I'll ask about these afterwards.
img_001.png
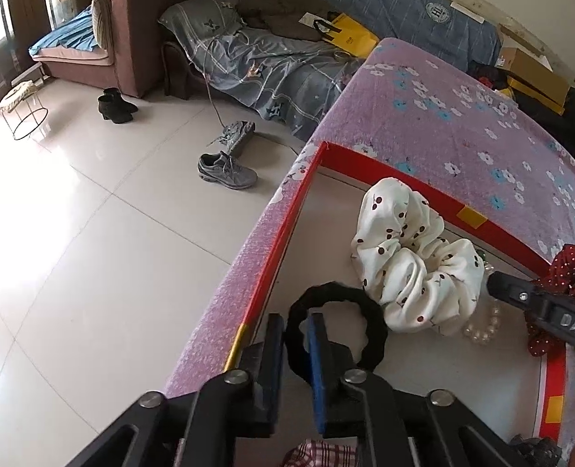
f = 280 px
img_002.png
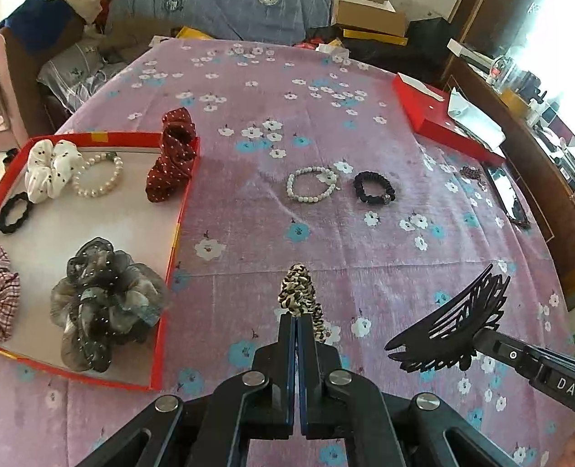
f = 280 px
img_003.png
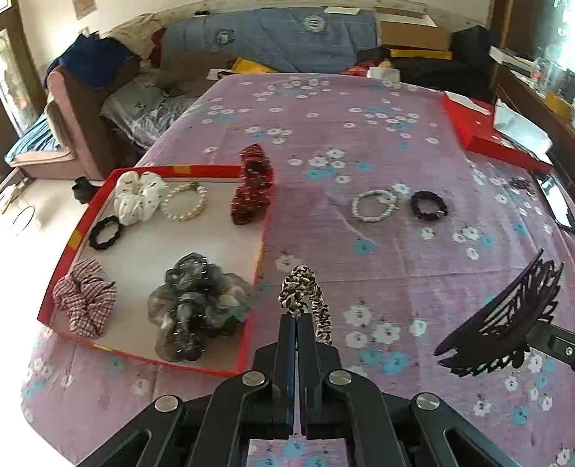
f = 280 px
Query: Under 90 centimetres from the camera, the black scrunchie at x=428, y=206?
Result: yes
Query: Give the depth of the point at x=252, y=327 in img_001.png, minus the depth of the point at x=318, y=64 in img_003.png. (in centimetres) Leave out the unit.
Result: -128.3
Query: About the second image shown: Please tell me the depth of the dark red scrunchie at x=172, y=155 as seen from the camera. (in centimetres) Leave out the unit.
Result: 23.2
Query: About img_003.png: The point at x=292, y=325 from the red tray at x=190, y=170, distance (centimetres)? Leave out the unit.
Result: 33.3
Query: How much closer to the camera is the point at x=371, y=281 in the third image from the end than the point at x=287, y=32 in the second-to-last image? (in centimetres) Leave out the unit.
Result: 111.6
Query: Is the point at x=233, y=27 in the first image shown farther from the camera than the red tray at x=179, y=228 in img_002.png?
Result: yes
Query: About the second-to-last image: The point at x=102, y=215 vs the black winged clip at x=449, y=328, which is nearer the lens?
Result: black winged clip at x=449, y=328
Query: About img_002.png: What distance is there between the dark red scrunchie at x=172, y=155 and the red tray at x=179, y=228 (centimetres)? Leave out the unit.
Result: 6.8
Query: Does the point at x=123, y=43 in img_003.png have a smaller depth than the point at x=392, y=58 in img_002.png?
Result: no
